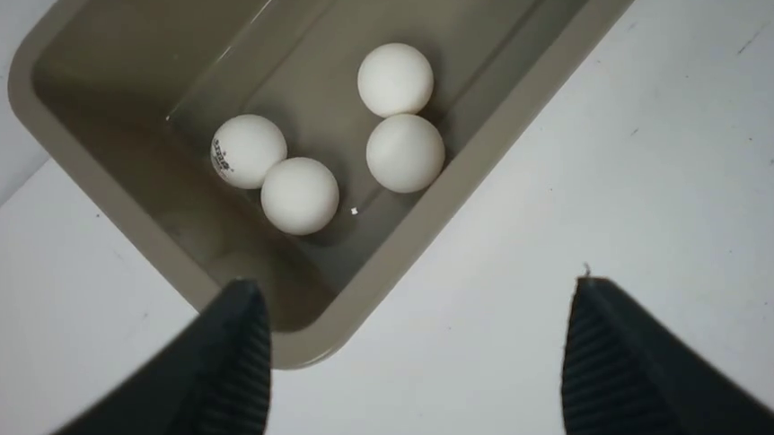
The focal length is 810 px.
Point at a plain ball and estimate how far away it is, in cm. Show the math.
Pixel: (396, 76)
Edge pixels: (357, 84), (432, 74)
Span in the image = √((432 − 357)² + (84 − 74)²) = 76 px
Real span ≈ 4.0 cm
Depth = focal length × real span / span in the image = 810 × 4.0 / 76 = 42.6 cm
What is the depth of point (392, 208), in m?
0.43
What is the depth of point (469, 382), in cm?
39.4
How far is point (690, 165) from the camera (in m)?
0.41
